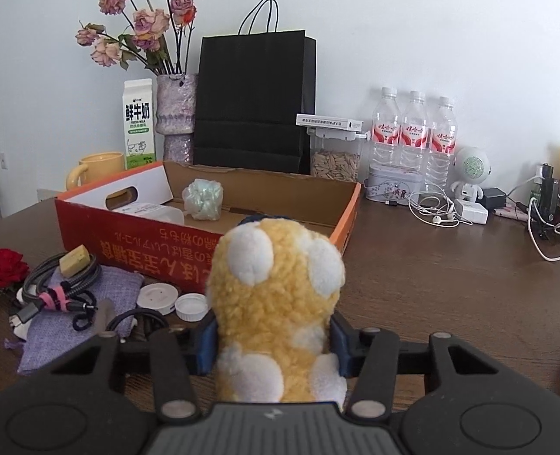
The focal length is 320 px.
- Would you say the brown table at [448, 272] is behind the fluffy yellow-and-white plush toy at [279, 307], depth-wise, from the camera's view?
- yes
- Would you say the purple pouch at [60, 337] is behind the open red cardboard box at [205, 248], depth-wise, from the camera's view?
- no
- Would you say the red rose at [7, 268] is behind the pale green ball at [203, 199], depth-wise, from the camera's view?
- no
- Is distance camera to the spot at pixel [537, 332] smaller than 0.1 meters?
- no
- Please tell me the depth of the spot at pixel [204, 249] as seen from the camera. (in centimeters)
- 26.1 centimeters
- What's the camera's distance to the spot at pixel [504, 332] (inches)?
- 9.6 inches
